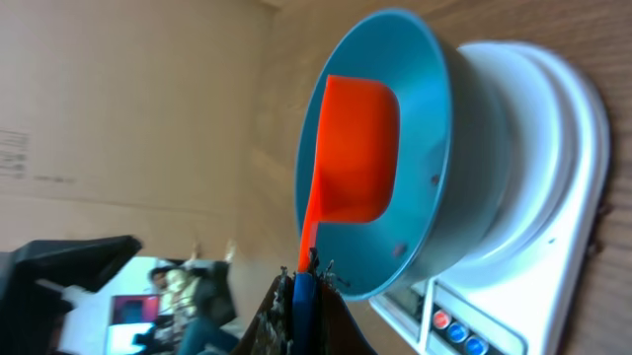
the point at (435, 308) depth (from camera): 22.2 cm
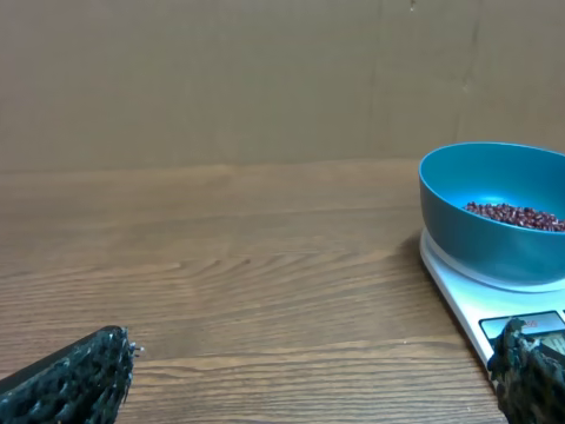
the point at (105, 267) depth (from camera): 40.5 cm
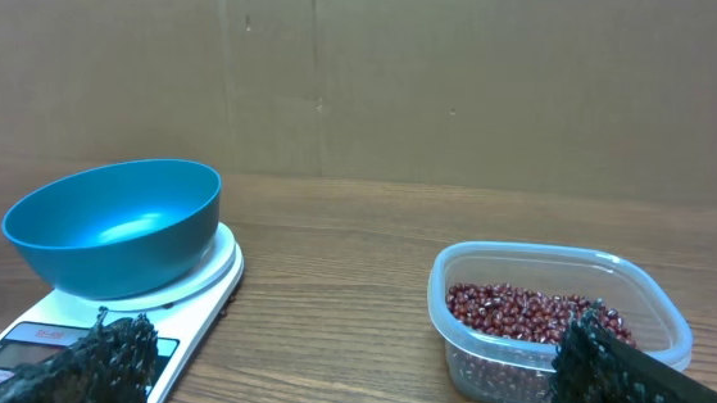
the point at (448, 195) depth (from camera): 59.0 cm
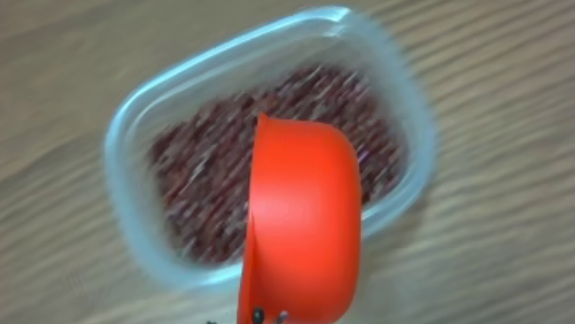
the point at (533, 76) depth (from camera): 32.6 cm
